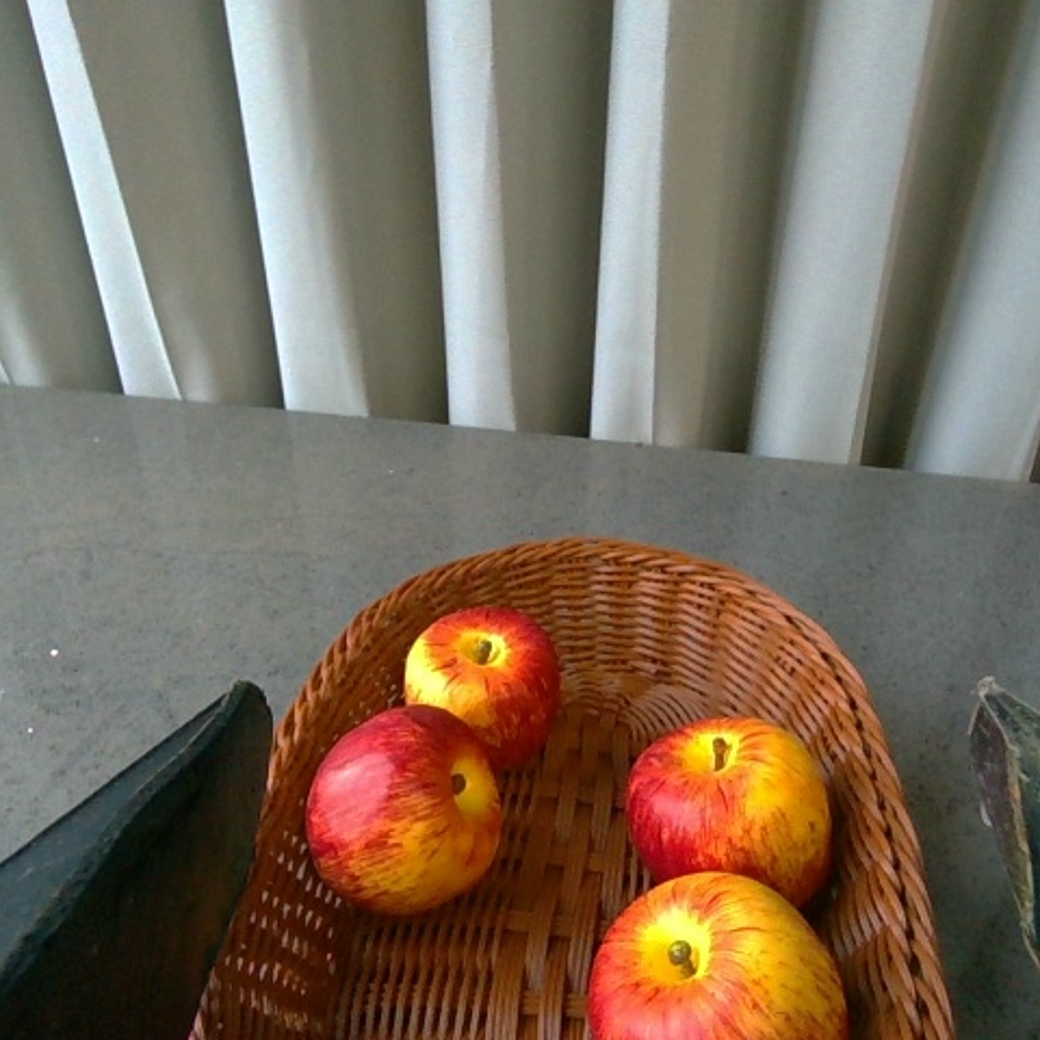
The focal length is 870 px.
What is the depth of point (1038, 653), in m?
0.489
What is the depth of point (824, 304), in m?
0.617
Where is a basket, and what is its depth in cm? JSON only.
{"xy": [668, 638], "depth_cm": 44.4}
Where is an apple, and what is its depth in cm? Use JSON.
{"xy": [401, 813], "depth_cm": 29.1}
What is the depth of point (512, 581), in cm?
44.5
